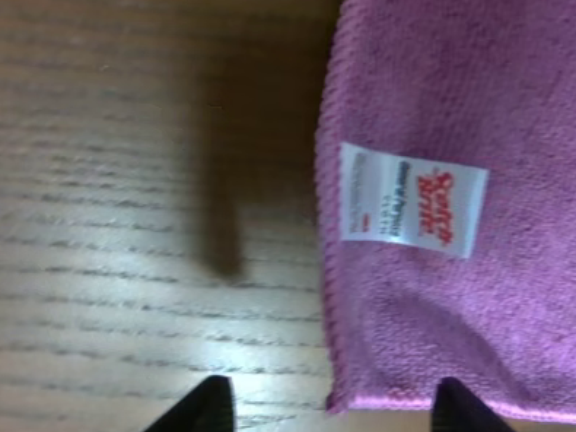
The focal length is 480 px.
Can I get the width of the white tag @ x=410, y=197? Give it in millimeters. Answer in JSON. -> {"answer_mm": 20}
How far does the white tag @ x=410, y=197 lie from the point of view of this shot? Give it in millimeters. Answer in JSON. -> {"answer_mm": 109}
